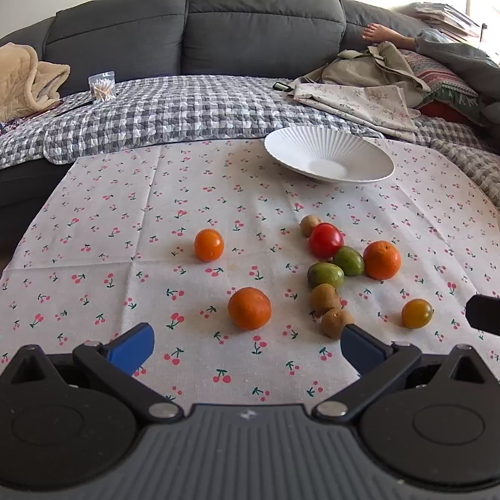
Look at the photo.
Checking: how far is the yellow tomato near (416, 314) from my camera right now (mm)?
about 229 millimetres
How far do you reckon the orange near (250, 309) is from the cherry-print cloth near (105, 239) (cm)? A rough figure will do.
about 21 centimetres
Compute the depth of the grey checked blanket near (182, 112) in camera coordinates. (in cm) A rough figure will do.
about 51 centimetres
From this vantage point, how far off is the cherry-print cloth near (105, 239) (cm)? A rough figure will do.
about 32 centimetres
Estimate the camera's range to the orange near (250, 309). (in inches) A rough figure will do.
about 9 inches
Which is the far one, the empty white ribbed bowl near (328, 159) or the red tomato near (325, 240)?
the empty white ribbed bowl
